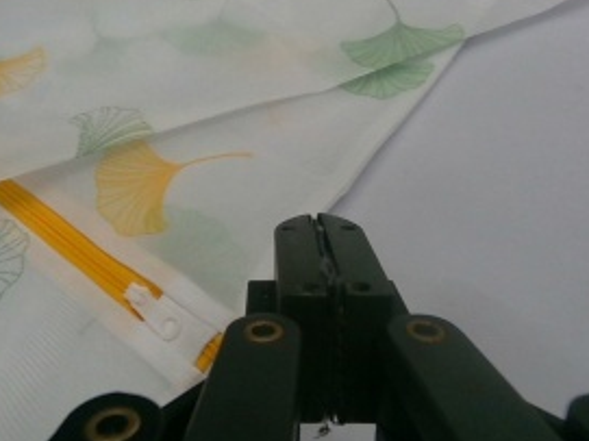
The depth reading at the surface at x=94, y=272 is 164 mm.
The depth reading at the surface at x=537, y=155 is 186 mm.
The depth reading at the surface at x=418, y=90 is 209 mm.
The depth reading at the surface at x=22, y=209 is 182 mm.
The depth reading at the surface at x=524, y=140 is 191 mm.
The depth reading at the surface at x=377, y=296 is 69 mm.
